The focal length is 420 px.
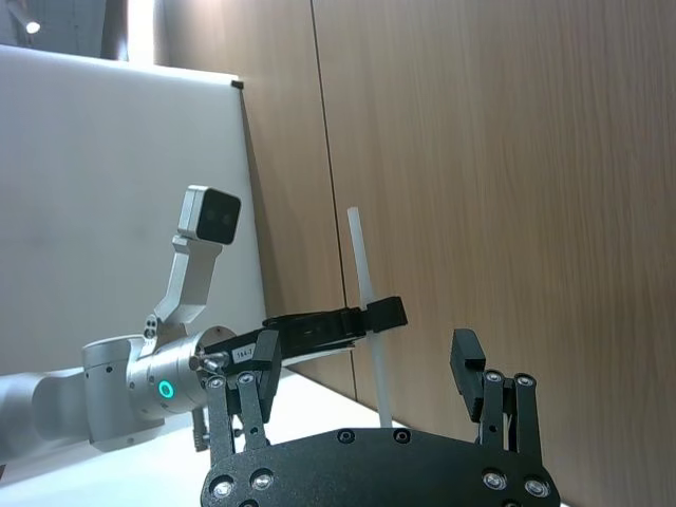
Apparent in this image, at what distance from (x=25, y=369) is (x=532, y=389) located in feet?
2.910

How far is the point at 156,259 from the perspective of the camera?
33.95 inches

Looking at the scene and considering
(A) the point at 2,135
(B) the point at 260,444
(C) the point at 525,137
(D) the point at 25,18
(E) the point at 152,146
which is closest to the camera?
(B) the point at 260,444

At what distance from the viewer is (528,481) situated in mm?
104

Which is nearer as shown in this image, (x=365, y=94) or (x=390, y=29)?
(x=390, y=29)

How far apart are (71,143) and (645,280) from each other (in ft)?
2.978

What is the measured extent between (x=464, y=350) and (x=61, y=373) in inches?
14.35

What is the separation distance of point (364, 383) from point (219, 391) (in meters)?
0.579

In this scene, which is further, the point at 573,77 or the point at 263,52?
the point at 263,52

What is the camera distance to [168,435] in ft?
2.224

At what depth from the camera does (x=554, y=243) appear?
388 mm

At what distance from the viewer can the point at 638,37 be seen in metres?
0.314

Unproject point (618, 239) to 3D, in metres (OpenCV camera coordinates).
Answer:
(0.231, -0.012, 0.341)

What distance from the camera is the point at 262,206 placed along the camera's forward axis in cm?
95.0

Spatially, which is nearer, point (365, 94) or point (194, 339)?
point (194, 339)

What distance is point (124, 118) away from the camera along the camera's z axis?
0.827 meters

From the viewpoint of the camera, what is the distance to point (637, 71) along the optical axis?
316mm

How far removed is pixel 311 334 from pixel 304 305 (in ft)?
1.942

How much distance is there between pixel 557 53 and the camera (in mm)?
366

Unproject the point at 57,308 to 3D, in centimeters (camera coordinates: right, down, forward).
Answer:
(-52.8, 10.4, 76.9)

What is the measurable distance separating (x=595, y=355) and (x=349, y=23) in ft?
1.753

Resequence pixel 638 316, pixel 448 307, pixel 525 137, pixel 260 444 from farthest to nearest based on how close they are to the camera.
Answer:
1. pixel 448 307
2. pixel 525 137
3. pixel 638 316
4. pixel 260 444

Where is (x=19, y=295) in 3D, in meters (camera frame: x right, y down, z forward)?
(-0.575, 0.075, 0.737)
